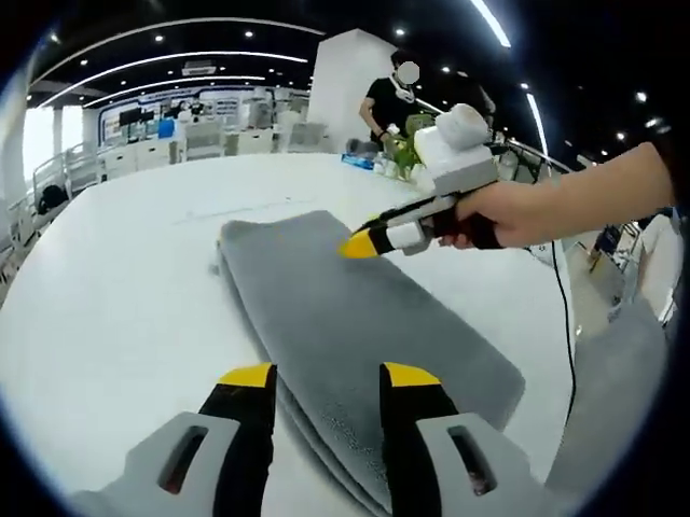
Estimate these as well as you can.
[request] Of the surface at x=163, y=260 and the person at pixel x=394, y=103, which lies nearer to the camera?
A) the person at pixel x=394, y=103 B) the surface at x=163, y=260
[reply] B) the surface at x=163, y=260
[request] Of the grey towel at pixel x=345, y=312 and the green plant at pixel x=400, y=156, which lies nearer to the camera?
A) the grey towel B) the green plant
[reply] A) the grey towel
[request] Of the surface at x=507, y=257 and the surface at x=257, y=372, which lies nearer to the camera?
A) the surface at x=507, y=257 B) the surface at x=257, y=372
[reply] B) the surface at x=257, y=372
[request] Of the surface at x=335, y=94 and the surface at x=169, y=380, which lies nearer to the camera?
A) the surface at x=335, y=94 B) the surface at x=169, y=380
[reply] B) the surface at x=169, y=380
[request] Of the surface at x=453, y=127 and the surface at x=389, y=127, which lies nearer to the camera?
A) the surface at x=389, y=127 B) the surface at x=453, y=127
[reply] B) the surface at x=453, y=127
[request] Using depth, how far is the grey towel at pixel x=345, y=312 from the green plant at pixel x=400, y=156?
A) 1.545 metres B) 1.003 metres C) 0.650 metres
[reply] C) 0.650 metres
